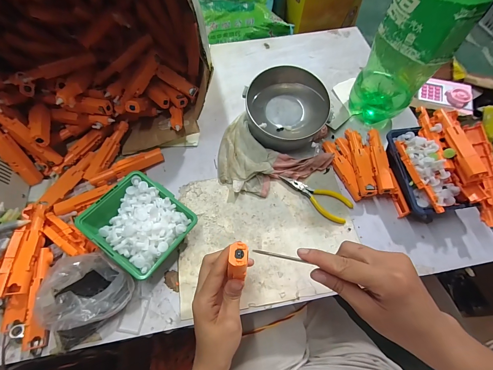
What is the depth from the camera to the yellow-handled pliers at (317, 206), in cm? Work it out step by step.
Edge pixels: (279, 175), (345, 223)
Physical span across the line of sight ≈ 13.8 cm
Apparent span = sqrt((345 - 279)^2 + (223 - 175)^2) = 82 px
Focal length ≈ 240 px
Distance = focal length * physical span / apparent span = 240 * 13.8 / 82 = 40.4 cm
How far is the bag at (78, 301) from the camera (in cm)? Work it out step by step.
Edge pixels: (42, 325), (115, 264)
Physical span across the line of sight ≈ 12.1 cm
Apparent span = sqrt((115 - 42)^2 + (325 - 264)^2) = 95 px
Distance = focal length * physical span / apparent span = 240 * 12.1 / 95 = 30.6 cm
